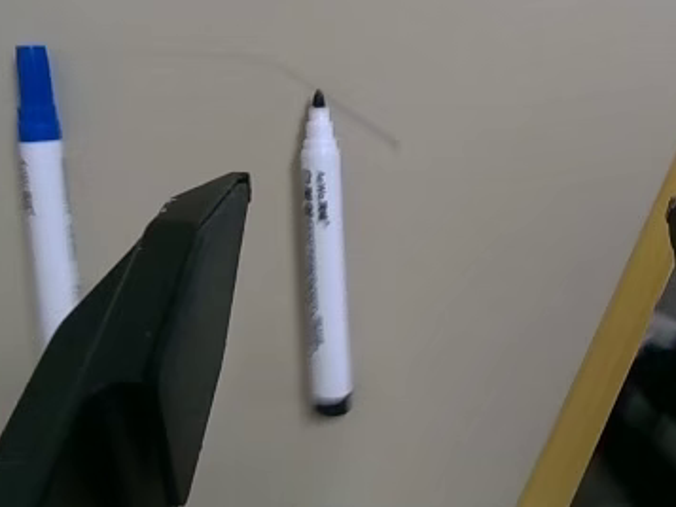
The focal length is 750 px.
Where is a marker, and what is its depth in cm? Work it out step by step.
Pixel: (322, 156)
Opposite edges: (316, 93), (333, 414)
Size in the image = sqrt((333 - 316)^2 + (414 - 93)^2) = 321 px
Real size: about 12.2 cm
Distance from the camera = focal length * real size / size in the image = 750 * 12.2 / 321 = 28.5 cm
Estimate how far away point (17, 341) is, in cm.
27.7
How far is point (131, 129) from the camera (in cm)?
27.1
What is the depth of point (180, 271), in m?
0.092
